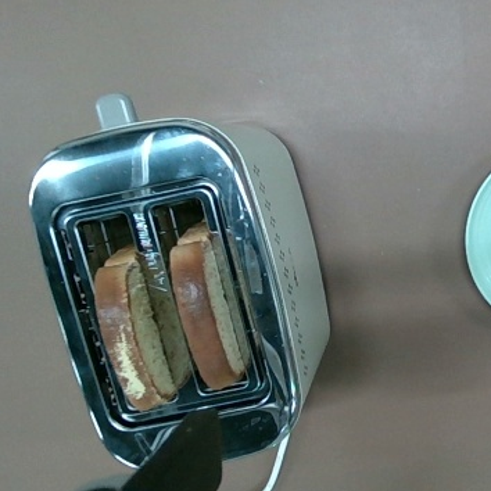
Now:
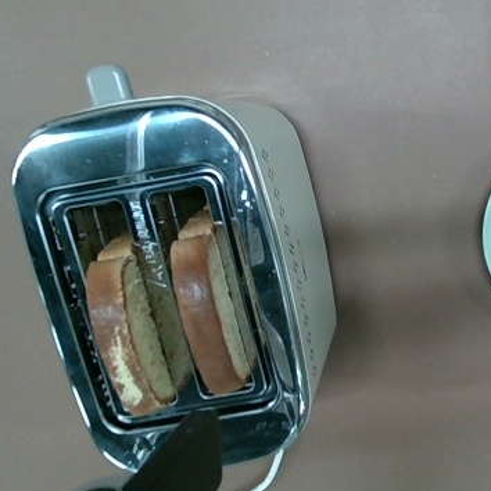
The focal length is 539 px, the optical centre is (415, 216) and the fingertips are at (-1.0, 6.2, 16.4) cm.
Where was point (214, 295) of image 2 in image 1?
[210, 294]
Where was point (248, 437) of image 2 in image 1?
[244, 432]
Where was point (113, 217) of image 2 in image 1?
[119, 231]
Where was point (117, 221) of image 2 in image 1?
[122, 235]
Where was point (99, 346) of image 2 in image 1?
[105, 344]
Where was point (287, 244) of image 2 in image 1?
[278, 251]
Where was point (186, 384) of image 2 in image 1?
[186, 384]
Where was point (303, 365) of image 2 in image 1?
[293, 362]
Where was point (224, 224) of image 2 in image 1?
[219, 233]
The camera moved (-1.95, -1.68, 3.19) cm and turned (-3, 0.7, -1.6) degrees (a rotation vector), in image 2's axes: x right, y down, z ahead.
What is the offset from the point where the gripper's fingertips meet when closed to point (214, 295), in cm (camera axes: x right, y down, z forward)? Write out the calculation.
In image 1: (210, 294)
Lens distortion: small
Without the rotation = (210, 294) rotated by (3, -0.7, 1.6) degrees = (202, 260)
Shift in y = 260 - 295 = -35 px
Pixels from centre = 260 - 216 = 44 px
Depth = (focal length · move down - pixels from centre · move ahead) / shift = (539 · (-1.68) - 44 · 3.19) / (-35) = (-905.52 - 140.36) / (-35) = -1045.88 / (-35) = 29.9 cm
Right of the camera = (x - centre x) · depth / focal length = (214 - 415) · 29.9 / 539 = -11.2 cm
Down from the camera = (y - centre y) · depth / focal length = (295 - 216) · 29.9 / 539 = 4.4 cm
Offset = (right, down, depth) - fingertips = (-11.2, 4.4, 29.9) - (-1.0, 6.2, 16.4) = (-10.2, -1.8, 13.5) cm
Is that point where the fingertips would close? no
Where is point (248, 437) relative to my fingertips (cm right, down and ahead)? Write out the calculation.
In image 1: (244, 432)
Lens distortion: small
Without the rotation = (244, 432) rotated by (3, -0.7, 1.6) degrees = (235, 396)
Shift in y = 396 - 437 = -41 px
Pixels from centre = 396 - 216 = 180 px
Depth = (focal length · move down - pixels from centre · move ahead) / shift = (539 · (-1.68) - 180 · 3.19) / (-41) = (-905.52 - 574.2) / (-41) = -1479.72 / (-41) = 36.1 cm
Right of the camera = (x - centre x) · depth / focal length = (248 - 415) · 36.1 / 539 = -11.2 cm
Down from the camera = (y - centre y) · depth / focal length = (437 - 216) · 36.1 / 539 = 14.8 cm
Offset = (right, down, depth) - fingertips = (-11.2, 14.8, 36.1) - (-1.0, 6.2, 16.4) = (-10.2, 8.6, 19.7) cm
Is that point where the fingertips would close? no
